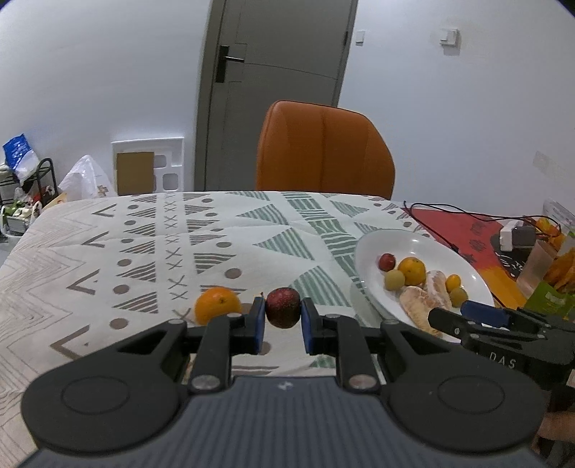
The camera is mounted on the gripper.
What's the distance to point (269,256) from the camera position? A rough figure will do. Close to 319 mm.
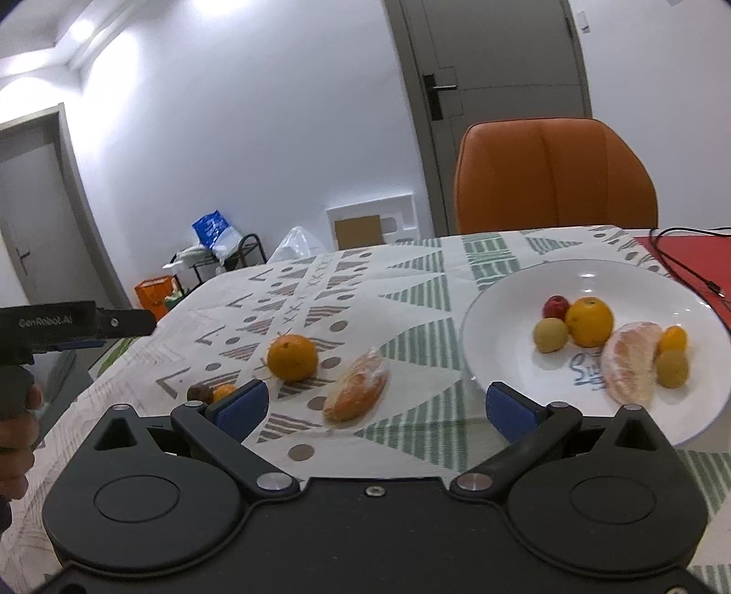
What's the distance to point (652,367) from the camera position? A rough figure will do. Close to 171 mm.
